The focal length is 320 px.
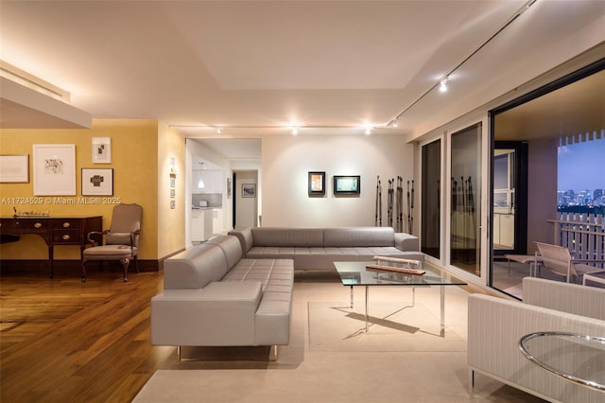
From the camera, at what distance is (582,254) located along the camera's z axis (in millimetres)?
5547

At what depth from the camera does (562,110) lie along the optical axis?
15.7 ft

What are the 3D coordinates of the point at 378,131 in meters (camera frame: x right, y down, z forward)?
(1.59, -1.47, 6.75)

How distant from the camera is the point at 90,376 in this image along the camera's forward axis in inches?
91.6

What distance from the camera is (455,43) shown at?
114 inches

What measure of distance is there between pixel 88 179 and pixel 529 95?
261 inches

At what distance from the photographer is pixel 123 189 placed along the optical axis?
18.8 feet

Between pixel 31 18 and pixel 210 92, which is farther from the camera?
pixel 210 92

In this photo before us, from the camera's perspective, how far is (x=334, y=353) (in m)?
2.61

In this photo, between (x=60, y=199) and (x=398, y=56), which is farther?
(x=60, y=199)

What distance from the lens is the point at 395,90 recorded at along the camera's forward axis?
4.20 m

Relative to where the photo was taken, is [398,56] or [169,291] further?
[398,56]

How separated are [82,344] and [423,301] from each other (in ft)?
11.8

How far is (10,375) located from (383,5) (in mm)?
3781

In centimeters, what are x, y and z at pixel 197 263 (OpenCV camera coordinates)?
(-87, 51, 267)

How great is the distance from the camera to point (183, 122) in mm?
6027

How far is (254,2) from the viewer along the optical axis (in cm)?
229

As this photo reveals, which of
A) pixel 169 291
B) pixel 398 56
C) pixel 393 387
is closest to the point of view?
pixel 393 387

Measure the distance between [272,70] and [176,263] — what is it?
2.24m

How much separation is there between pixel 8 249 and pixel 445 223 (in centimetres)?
764

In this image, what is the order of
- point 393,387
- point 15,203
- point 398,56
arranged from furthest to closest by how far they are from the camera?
point 15,203 → point 398,56 → point 393,387

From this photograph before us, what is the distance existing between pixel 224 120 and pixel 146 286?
306 cm

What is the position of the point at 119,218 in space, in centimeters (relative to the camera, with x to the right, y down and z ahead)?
(-311, 28, 550)
